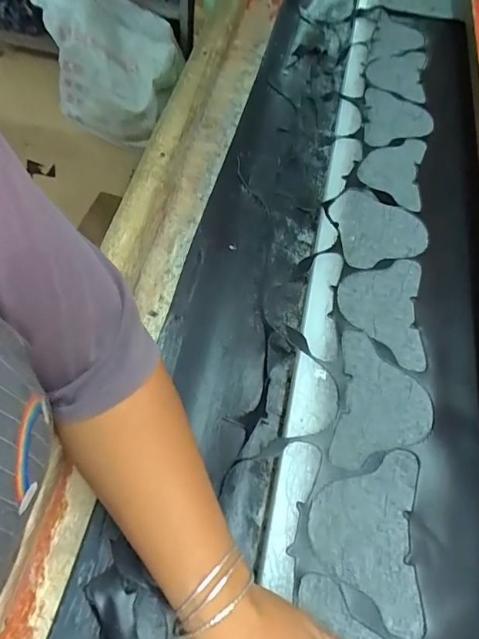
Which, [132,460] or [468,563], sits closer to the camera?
[132,460]

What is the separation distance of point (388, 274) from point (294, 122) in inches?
11.97

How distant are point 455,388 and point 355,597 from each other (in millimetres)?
216

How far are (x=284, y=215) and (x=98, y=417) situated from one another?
36.8 centimetres

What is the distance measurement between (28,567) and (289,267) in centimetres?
39.1

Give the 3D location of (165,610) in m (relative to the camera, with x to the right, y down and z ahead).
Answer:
(-0.059, 0.234, 0.378)

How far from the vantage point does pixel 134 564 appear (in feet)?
1.268

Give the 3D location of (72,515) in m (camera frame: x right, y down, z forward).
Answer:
(-0.141, 0.164, 0.395)

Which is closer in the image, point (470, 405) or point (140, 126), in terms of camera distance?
point (470, 405)

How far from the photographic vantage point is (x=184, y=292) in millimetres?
504

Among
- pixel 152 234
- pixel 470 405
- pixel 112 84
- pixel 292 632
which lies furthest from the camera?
pixel 112 84

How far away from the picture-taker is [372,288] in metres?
0.509

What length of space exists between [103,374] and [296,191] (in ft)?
1.265

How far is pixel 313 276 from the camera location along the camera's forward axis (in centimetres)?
50.5

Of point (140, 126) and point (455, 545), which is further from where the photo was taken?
point (140, 126)

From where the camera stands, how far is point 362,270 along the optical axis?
51.8cm

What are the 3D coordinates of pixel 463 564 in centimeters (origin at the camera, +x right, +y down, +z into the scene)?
(18.0, 19.7, 37.2)

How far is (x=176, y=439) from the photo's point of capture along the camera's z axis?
0.334 meters

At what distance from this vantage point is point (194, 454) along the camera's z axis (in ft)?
1.118

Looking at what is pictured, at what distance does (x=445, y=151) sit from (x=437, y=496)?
418 mm

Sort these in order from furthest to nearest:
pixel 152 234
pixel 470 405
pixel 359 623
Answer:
1. pixel 152 234
2. pixel 470 405
3. pixel 359 623

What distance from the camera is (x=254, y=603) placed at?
31.7 cm

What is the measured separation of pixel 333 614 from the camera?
1.184ft
